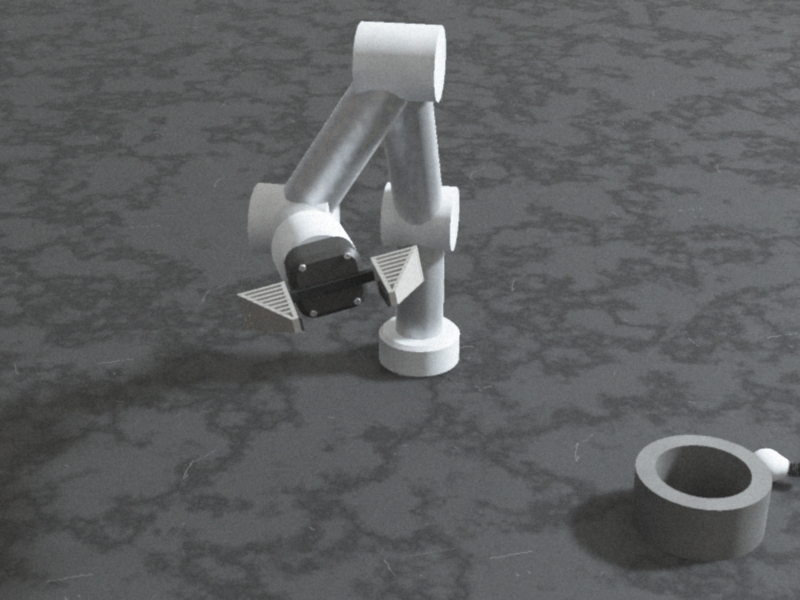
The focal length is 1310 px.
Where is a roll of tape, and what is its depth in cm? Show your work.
Location: (698, 517)
Endpoints: (633, 488), (767, 507)
Size in the image = √((767 − 633)² + (507 − 488)²) = 135 px
Physical size ≈ 10.4 cm
Depth = focal length × physical size / size in the image = 1310 × 10.4 / 135 = 100.9 cm
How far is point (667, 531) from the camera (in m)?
1.021
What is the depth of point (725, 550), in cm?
101.6
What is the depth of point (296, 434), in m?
1.182
